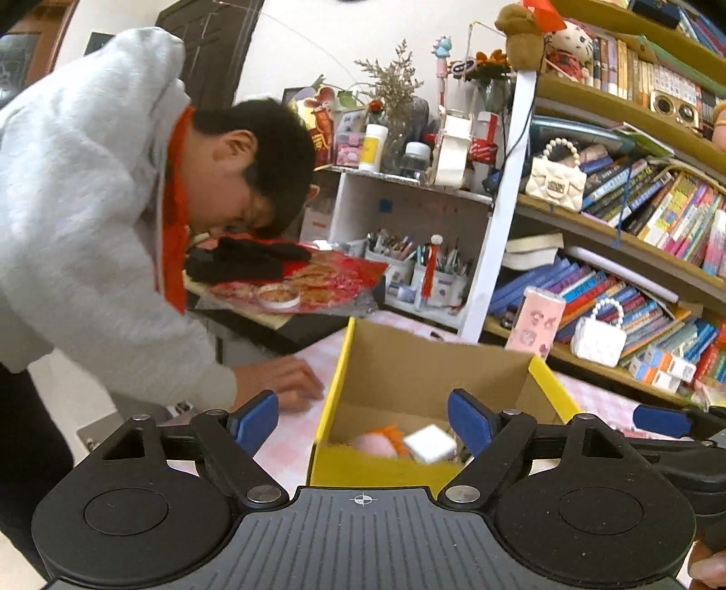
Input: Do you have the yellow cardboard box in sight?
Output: Yep.
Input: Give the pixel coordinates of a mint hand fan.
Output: There isn't a mint hand fan in this view.
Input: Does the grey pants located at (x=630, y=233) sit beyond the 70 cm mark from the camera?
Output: I'd need a view that shows the grey pants, and this one doesn't.
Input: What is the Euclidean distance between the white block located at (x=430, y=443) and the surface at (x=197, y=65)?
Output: 200.8 cm.
